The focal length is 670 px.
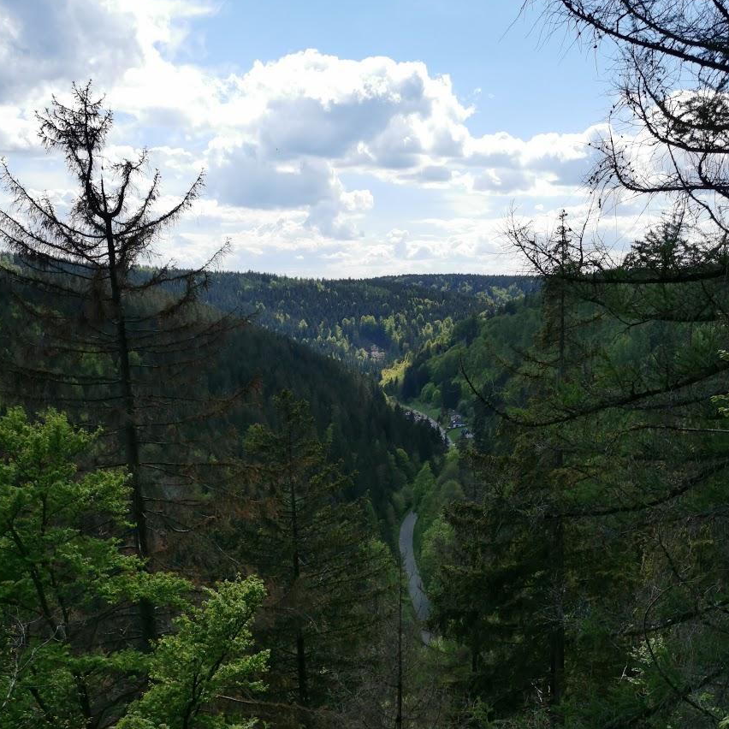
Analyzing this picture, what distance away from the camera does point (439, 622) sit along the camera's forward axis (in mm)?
13627

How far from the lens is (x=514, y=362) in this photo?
12474 mm

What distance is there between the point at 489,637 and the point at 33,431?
390 inches

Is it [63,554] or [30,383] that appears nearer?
[63,554]

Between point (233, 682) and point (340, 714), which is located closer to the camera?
point (233, 682)

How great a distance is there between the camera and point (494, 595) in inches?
501

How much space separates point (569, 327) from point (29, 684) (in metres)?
9.30

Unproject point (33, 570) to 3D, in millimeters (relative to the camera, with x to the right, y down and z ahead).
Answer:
(-3554, 2230, 7431)

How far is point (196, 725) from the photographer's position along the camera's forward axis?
7.74m

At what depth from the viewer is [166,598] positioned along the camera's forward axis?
822cm

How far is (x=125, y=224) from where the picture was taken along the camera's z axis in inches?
421

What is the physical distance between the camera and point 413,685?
516 inches

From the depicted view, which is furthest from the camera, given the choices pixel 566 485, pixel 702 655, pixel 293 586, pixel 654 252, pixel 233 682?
pixel 293 586

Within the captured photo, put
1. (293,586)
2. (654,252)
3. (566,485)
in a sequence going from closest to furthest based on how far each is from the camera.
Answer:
(654,252) < (566,485) < (293,586)

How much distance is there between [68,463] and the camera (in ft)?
25.8

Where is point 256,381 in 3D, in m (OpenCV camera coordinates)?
(-1.84, 0.30, 11.70)

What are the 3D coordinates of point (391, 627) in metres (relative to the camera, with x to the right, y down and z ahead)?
(0.53, 5.05, 12.72)

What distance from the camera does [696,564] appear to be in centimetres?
963

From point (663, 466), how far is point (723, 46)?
138 inches

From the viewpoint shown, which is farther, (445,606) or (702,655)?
(445,606)

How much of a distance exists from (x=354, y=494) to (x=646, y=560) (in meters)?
63.0

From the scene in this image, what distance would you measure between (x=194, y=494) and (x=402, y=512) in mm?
65554

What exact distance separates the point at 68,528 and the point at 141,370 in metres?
4.25
